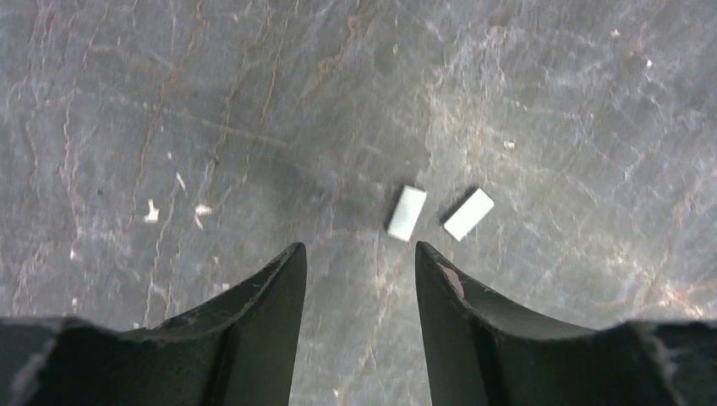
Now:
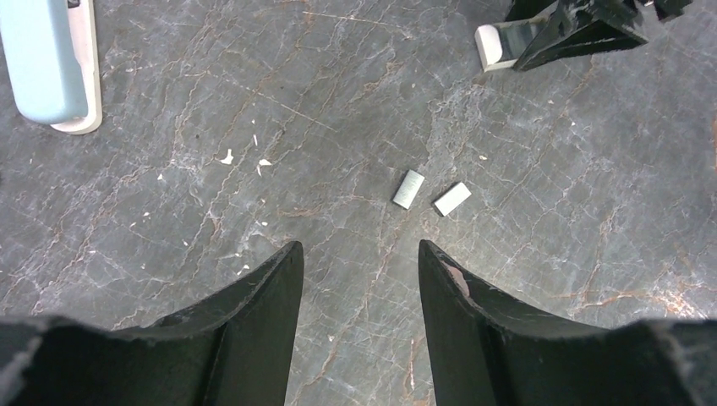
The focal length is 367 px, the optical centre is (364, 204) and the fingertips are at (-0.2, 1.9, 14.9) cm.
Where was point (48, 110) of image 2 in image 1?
out of view
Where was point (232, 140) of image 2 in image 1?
[150, 188]
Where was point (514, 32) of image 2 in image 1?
out of view
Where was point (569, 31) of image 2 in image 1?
out of view
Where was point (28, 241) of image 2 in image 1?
out of view
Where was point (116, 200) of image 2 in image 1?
[29, 292]
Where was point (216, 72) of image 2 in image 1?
[89, 88]
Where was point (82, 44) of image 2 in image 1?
out of view
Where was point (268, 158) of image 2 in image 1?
[206, 202]
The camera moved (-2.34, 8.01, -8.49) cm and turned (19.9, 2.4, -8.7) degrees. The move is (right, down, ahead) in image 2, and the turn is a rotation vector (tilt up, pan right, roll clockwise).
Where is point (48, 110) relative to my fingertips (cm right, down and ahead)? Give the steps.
In image 1: out of view, so can't triangulate
Depth by eye ~ 20.9 cm
Right of the camera ~ -18.2 cm
Down from the camera ~ -5.4 cm
From the fingertips = (right, down, depth) - fingertips = (-18.2, -5.4, 20.9) - (-0.2, 1.9, 14.9) = (-18.0, -7.3, 6.0) cm
If I closed now, would that point be between the fingertips? no
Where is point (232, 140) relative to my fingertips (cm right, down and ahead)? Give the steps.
In image 1: (150, 188)
Lens distortion: small
With the camera's turn undone = (150, 188) rotated by (-19.9, -2.4, 8.7) degrees = (117, 283)
Shift in y = 283 - 140 = 143 px
Pixels from centre = 283 - 204 = 79 px
Depth = (focal length * move down - pixels from centre * move ahead) / shift = (367 * 8.01 - 79 * (-8.49)) / 143 = (2939.67 - (-670.71)) / 143 = 3610.38 / 143 = 25.2 cm
Right of the camera = (x - centre x) * depth / focal length = (232 - 364) * 25.2 / 367 = -9.1 cm
Down from the camera = (y - centre y) * depth / focal length = (140 - 204) * 25.2 / 367 = -4.4 cm
From the fingertips = (right, down, depth) - fingertips = (-9.1, -4.4, 25.2) - (-0.2, 1.9, 14.9) = (-8.9, -6.3, 10.3) cm
If I closed now, would that point be between the fingertips? no
